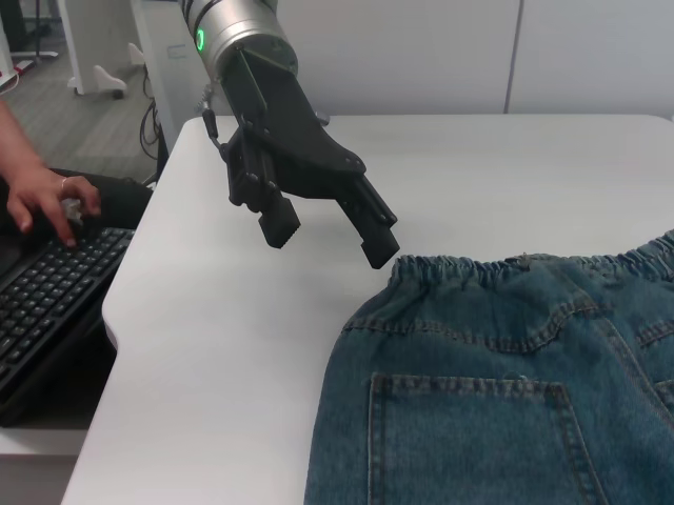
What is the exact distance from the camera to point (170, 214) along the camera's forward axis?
1.915 ft

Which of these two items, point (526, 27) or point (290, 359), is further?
point (526, 27)

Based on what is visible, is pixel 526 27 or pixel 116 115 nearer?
pixel 526 27

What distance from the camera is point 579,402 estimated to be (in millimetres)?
365

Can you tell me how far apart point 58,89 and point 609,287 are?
3.08 meters

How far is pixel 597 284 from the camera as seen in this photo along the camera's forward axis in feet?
1.47

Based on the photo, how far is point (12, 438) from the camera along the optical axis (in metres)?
0.58

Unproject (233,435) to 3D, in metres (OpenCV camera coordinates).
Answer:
(-0.063, 0.103, 0.365)

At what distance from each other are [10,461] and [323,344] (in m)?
0.34

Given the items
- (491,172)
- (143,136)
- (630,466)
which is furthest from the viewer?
(143,136)

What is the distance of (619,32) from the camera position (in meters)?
0.72

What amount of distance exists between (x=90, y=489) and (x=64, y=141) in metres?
2.45

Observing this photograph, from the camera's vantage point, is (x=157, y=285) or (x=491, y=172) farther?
(x=491, y=172)

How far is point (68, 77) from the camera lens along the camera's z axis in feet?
10.35

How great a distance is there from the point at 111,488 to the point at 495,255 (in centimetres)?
32.4

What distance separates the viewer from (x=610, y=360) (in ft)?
1.23

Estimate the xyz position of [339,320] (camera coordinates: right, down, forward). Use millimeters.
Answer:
(-3, 47, 452)

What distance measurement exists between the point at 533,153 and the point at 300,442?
1.474 ft

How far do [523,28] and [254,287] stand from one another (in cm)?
45.3

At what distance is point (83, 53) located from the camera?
272.3 cm

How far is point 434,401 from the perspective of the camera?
37.1 cm

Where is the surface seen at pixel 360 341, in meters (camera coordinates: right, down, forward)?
(0.011, 0.057, 0.413)

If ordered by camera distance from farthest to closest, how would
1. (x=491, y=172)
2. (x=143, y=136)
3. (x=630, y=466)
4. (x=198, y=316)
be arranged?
(x=143, y=136), (x=491, y=172), (x=198, y=316), (x=630, y=466)
